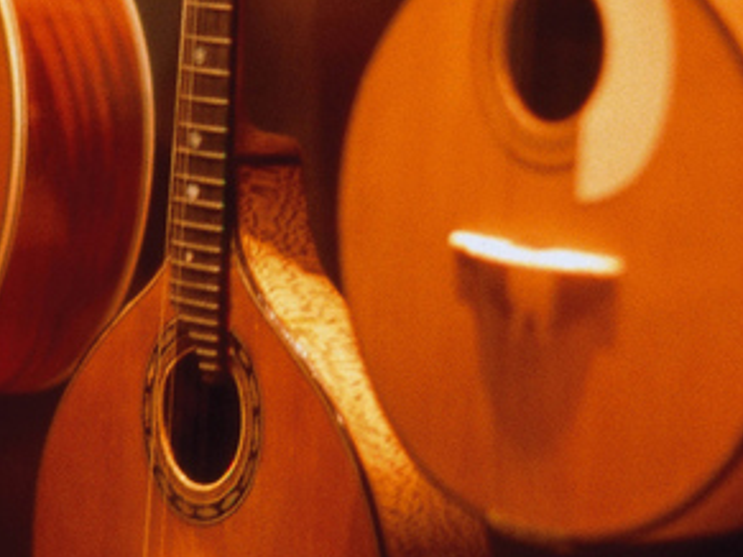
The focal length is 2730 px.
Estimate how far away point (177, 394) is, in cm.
152.2
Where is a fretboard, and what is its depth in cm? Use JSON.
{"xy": [210, 72], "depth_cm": 152.0}
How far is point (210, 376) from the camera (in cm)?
149.7
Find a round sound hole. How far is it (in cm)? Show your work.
Pixel: (200, 427)
Edge pixels: (172, 323), (210, 522)
Apparent span = √((210 - 172)² + (522 - 323)²) = 203 px
Physical span ≈ 11.2 cm
Distance = focal length · physical span / apparent span = 2730 · 11.2 / 203 = 150.6 cm
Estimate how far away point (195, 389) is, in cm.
151.5
